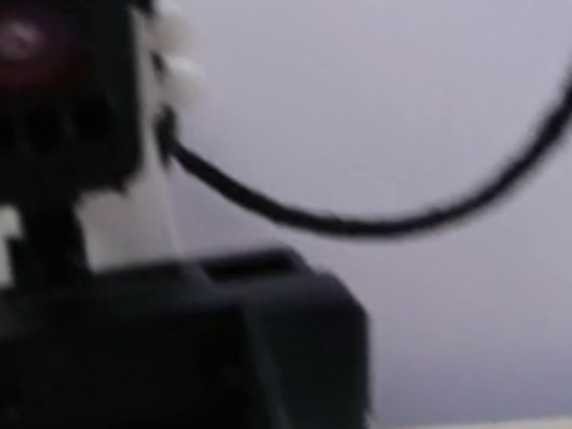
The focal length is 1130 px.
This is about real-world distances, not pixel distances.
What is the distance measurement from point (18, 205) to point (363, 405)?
6.4 cm

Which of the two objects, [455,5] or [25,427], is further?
[455,5]

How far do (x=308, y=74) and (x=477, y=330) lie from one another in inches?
8.16

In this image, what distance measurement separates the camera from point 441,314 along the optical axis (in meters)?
0.747

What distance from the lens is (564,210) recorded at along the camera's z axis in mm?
716

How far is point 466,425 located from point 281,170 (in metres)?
0.202

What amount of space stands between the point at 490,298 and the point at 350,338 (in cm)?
56.5

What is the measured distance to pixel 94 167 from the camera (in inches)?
7.03

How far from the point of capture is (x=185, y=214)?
726mm

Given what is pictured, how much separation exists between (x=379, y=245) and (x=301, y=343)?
1.779 feet

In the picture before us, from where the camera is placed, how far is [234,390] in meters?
0.205

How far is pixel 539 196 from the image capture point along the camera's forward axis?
0.713m

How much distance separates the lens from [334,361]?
18.8cm

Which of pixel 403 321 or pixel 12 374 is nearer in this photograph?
pixel 12 374

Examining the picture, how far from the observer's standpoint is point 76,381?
0.193m

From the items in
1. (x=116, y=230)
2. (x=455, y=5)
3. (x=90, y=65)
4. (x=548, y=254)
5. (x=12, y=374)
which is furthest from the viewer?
(x=548, y=254)

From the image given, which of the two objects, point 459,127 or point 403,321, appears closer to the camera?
point 459,127

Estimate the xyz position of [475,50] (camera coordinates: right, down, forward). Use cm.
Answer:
(11.2, -9.8, 67.7)

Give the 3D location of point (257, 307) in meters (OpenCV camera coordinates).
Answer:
(-0.005, 0.016, 0.196)

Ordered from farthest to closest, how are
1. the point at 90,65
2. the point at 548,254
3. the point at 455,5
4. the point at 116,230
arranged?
the point at 548,254 > the point at 455,5 > the point at 116,230 > the point at 90,65

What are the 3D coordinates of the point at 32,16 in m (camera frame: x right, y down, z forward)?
(-0.036, -0.029, 0.160)

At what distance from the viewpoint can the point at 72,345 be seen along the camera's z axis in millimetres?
191

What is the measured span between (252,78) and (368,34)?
7.4 centimetres
